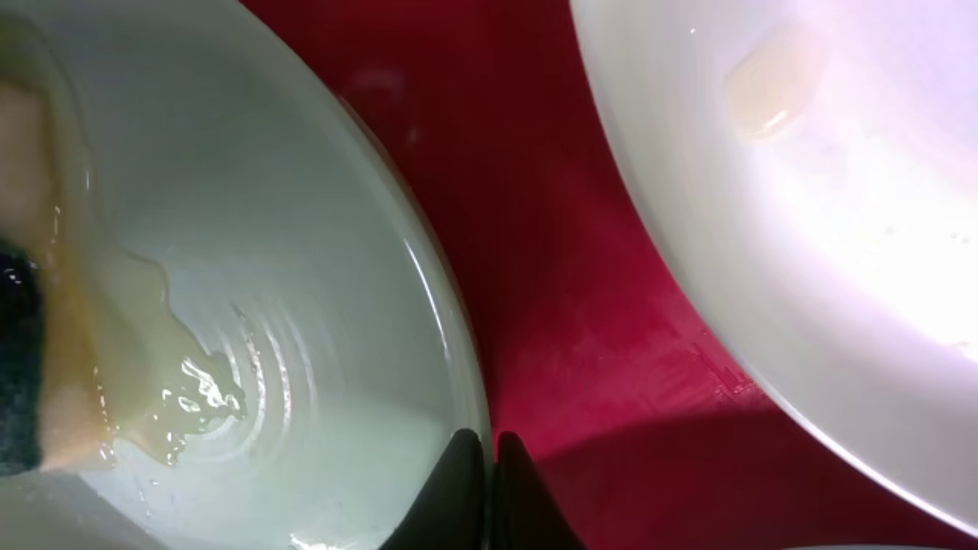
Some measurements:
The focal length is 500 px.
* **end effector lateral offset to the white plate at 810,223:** Right by 46 mm
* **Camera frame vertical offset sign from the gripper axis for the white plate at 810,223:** Up
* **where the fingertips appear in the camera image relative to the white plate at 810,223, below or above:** Below
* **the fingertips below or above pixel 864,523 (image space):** Above
